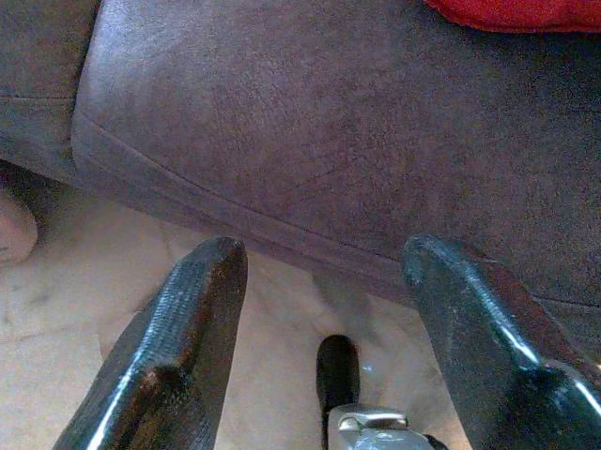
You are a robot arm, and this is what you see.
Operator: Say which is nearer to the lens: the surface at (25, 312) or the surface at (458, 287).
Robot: surface at (458, 287)
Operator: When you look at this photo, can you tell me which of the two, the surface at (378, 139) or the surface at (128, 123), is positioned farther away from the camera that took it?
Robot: surface at (128, 123)
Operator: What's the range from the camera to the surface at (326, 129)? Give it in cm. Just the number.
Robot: 24.1
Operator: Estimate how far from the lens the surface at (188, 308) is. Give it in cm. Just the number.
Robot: 6.5
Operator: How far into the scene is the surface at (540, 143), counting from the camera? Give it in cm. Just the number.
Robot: 21.7
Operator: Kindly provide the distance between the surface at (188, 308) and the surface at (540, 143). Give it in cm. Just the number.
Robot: 22.5
